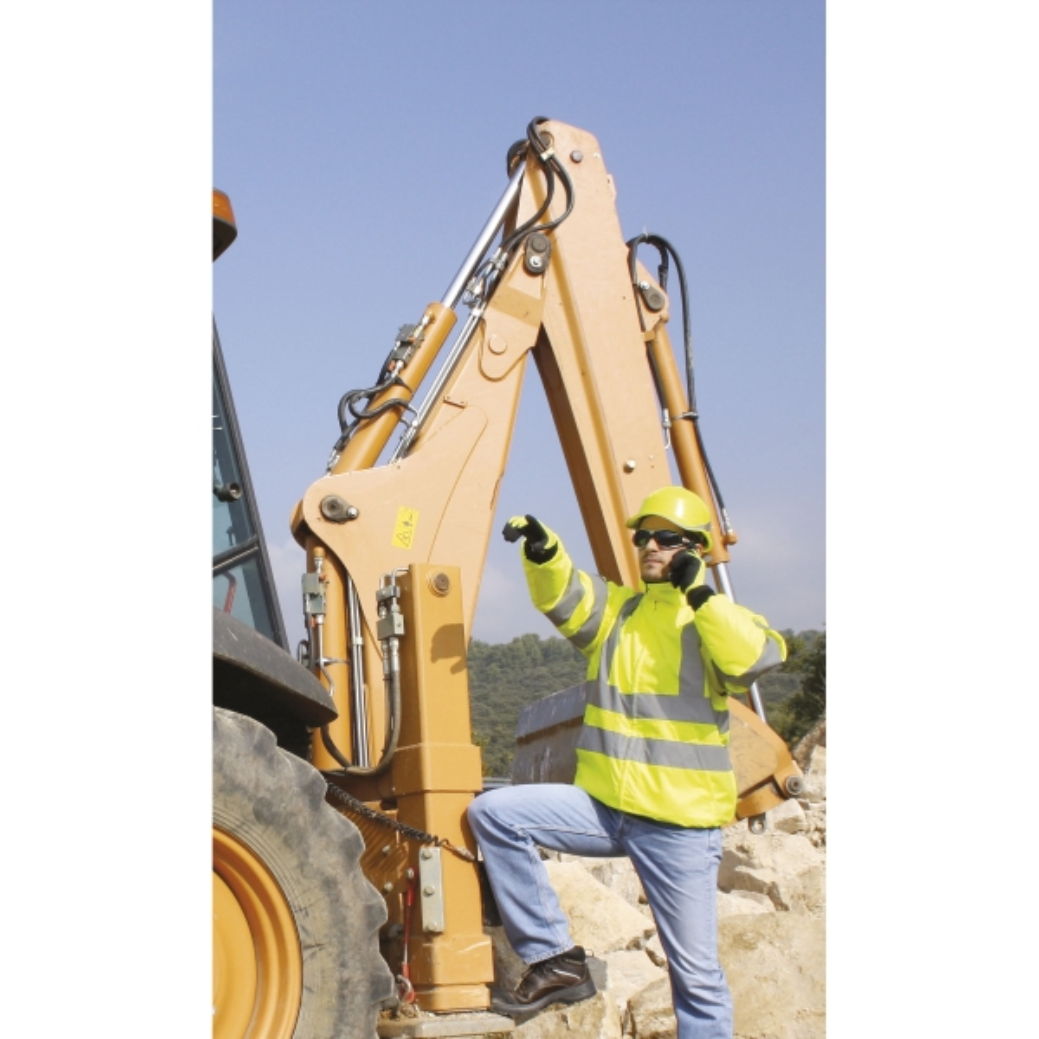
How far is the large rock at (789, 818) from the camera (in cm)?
1012.5
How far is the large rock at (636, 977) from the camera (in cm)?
523.4
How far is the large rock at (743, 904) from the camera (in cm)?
703.5
